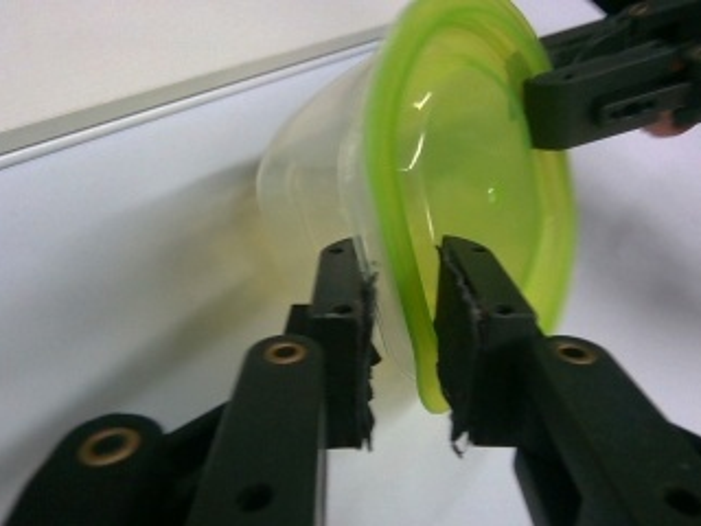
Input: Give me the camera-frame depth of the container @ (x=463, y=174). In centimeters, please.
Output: 13.8
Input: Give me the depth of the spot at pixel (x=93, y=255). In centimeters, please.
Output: 14.7
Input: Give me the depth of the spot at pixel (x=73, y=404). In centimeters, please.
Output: 12.5
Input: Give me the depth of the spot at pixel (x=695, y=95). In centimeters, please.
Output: 13.6
